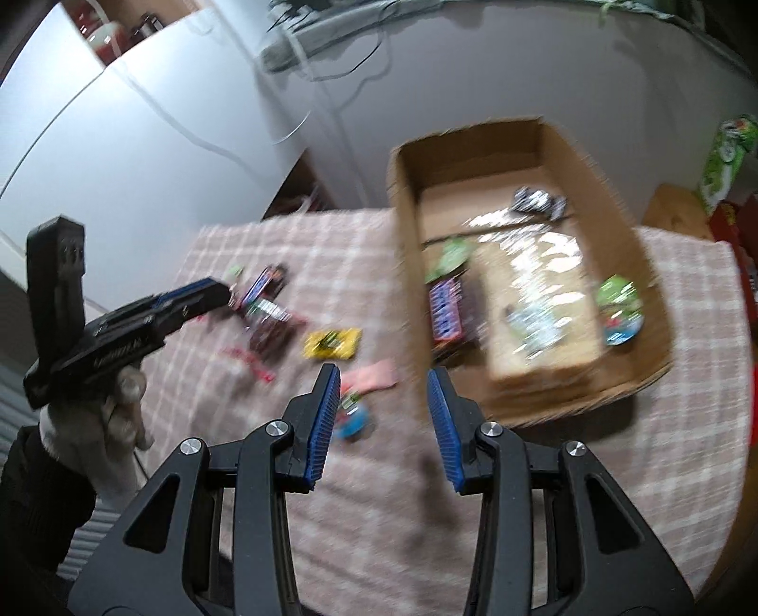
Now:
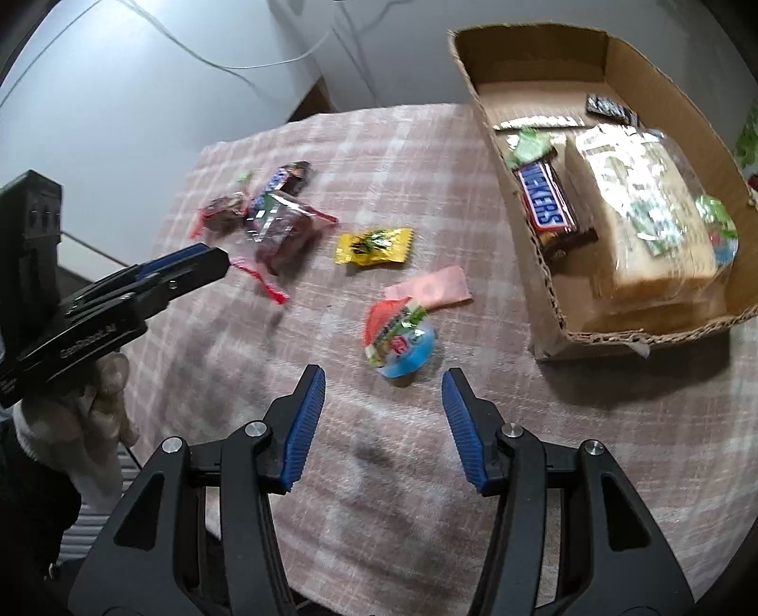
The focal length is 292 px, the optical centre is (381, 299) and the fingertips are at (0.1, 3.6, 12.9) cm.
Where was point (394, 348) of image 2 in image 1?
[341, 418]
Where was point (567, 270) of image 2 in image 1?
[466, 362]
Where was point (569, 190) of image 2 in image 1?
[468, 303]
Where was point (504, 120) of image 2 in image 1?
[436, 228]
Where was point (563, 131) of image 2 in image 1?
[489, 233]
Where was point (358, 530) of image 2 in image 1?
[323, 541]
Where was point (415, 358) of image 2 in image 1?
[353, 426]
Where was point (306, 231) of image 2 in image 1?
[285, 328]
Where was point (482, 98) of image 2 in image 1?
[423, 206]
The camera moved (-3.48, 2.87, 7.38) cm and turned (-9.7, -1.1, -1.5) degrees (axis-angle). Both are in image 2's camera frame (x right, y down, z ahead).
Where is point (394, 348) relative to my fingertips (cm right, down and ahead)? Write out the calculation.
Match in image 1: (341, 418)
Lens distortion: too large to triangulate
Depth ≈ 14.5 cm
Right of the camera = (x - centre x) · depth / focal length = (394 - 381) · 14.5 / 292 = 0.6 cm
Down from the camera = (y - centre y) · depth / focal length = (348 - 299) · 14.5 / 292 = 2.4 cm
From the fingertips = (right, down, depth) - fingertips = (0.6, 2.4, 14.5) - (0.1, 3.6, 12.9) = (0.5, -1.2, 1.6) cm
Would closing now pinch that exact spot? no
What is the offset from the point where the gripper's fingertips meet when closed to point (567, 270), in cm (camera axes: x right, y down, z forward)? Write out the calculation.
Match in image 1: (466, 362)
Lens distortion: too large to triangulate
Depth ≈ 13.6 cm
Right of the camera ≈ 10.2 cm
Down from the camera ≈ -1.6 cm
From the fingertips = (right, down, depth) - fingertips = (10.2, -1.6, 13.6) - (0.1, 3.6, 12.9) = (10.1, -5.2, 0.7) cm
Would closing now pinch that exact spot? no
